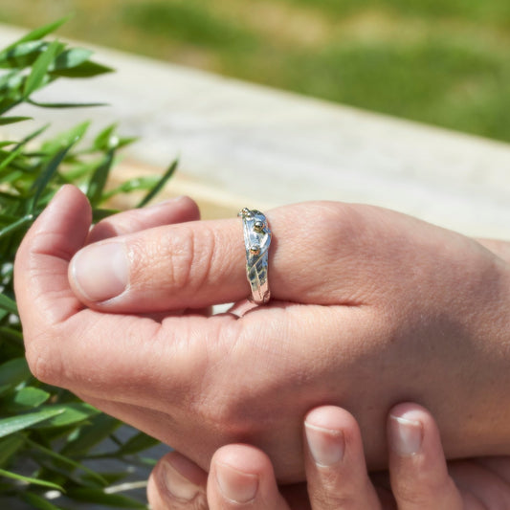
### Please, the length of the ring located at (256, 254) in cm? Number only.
2.1

